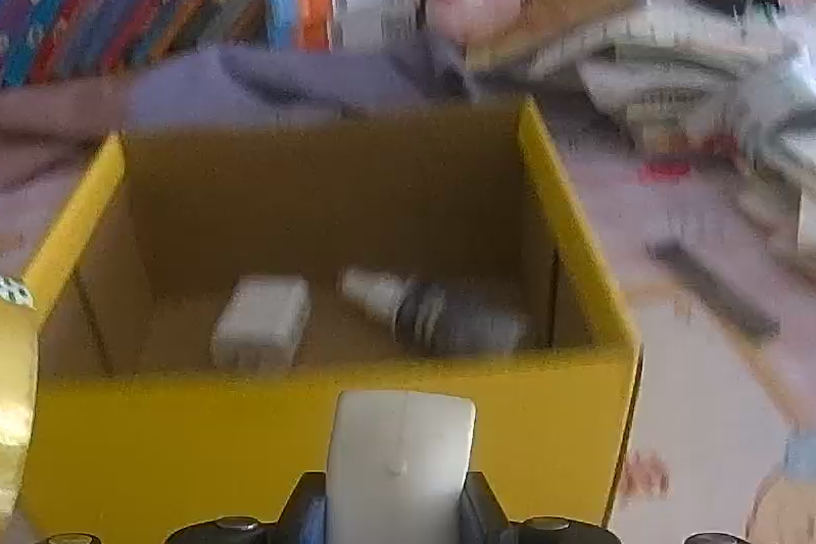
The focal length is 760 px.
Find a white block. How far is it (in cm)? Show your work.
Pixel: (262, 325)
Opposite edges: (217, 321), (306, 325)
Size in the image = √((306 - 217)² + (325 - 321)²) = 89 px
Real size ≈ 5.0 cm
Distance from the camera = focal length · real size / size in the image = 760 · 5.0 / 89 = 42.7 cm
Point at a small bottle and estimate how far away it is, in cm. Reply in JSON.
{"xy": [434, 314], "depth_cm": 40.6}
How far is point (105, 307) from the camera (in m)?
0.387
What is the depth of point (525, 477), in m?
0.274
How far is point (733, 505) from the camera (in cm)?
32.8
